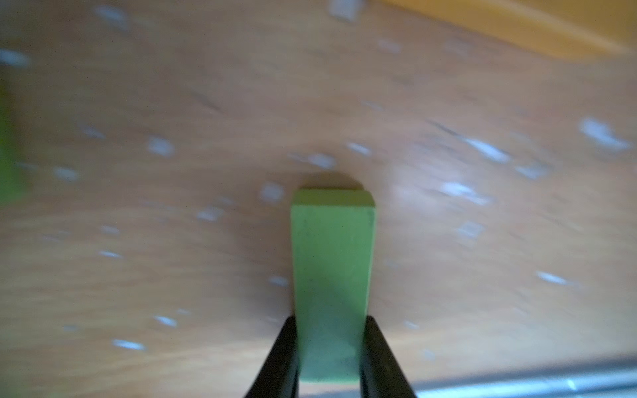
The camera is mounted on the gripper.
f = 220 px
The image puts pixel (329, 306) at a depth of 7.5 centimeters.
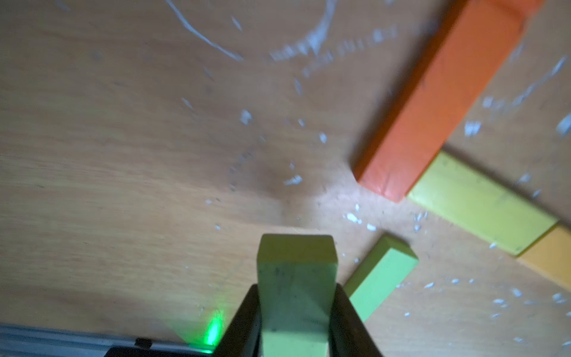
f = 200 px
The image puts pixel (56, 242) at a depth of 15.7 centimeters.
